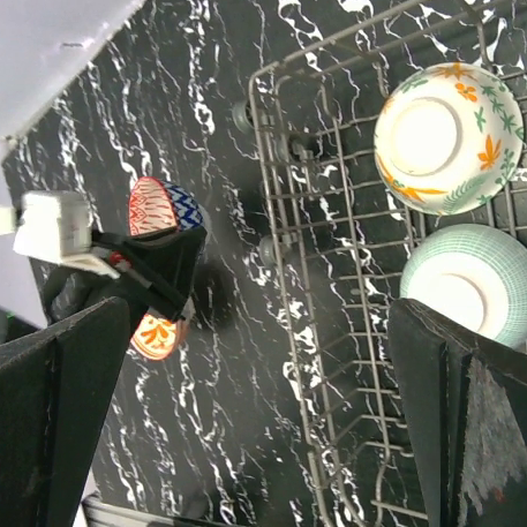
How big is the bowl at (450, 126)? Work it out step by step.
Actual size ≈ 11.1 cm
Edges: (408, 78), (488, 199)
Apparent size = √((488 − 408)² + (199 − 78)²) = 145 px
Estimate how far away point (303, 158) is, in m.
0.428
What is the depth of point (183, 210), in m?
0.437
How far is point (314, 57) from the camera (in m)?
0.440
